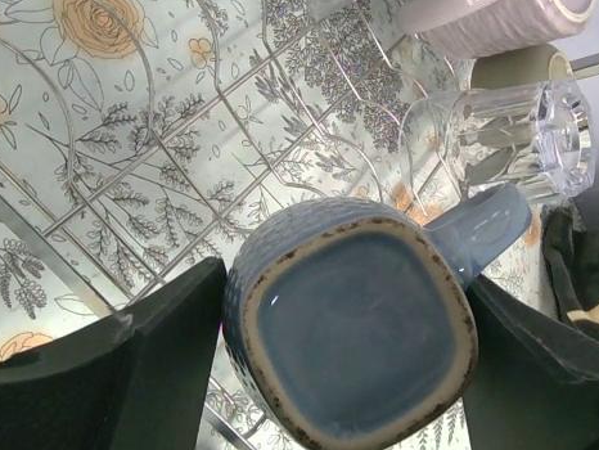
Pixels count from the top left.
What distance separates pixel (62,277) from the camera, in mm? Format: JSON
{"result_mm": 229}

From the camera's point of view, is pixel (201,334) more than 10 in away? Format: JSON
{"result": false}

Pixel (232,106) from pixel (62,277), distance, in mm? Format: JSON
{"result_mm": 125}

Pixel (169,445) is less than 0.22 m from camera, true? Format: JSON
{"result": true}

